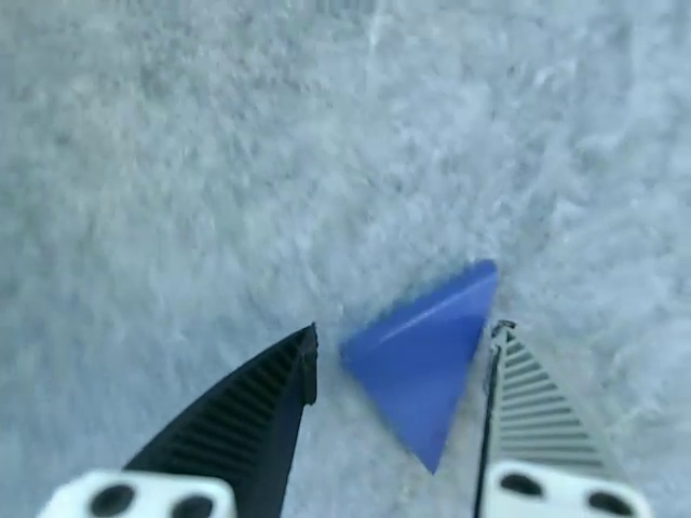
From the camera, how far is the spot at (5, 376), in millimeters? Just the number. 141
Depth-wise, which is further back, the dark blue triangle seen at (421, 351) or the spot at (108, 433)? spot at (108, 433)
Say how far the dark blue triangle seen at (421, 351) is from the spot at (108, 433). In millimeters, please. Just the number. 99
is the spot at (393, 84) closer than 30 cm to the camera yes
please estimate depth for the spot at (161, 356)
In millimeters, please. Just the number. 137
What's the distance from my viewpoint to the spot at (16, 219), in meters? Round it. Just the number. 0.12
